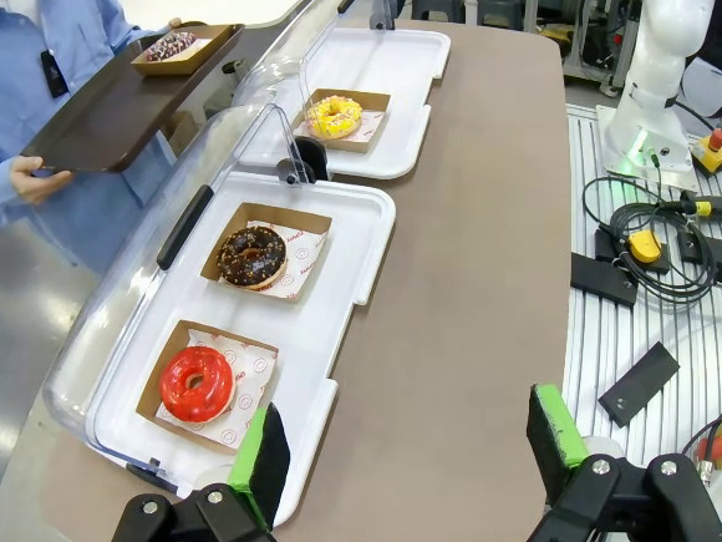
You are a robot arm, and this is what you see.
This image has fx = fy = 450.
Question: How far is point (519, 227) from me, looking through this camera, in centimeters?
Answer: Depth: 59.2 centimeters.

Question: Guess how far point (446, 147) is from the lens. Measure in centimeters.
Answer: Roughly 69.0 centimeters from the viewpoint.

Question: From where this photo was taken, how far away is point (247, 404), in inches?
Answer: Approximately 18.9 inches.

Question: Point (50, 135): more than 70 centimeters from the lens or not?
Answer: no

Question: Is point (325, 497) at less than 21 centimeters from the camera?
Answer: no

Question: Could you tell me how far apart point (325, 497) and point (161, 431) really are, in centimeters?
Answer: approx 20.5 centimeters

